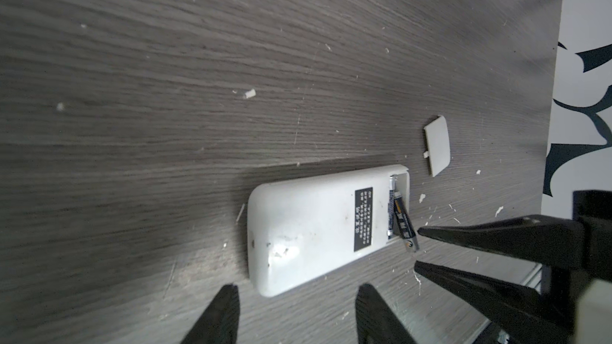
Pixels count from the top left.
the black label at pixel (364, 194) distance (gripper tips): 8 cm.
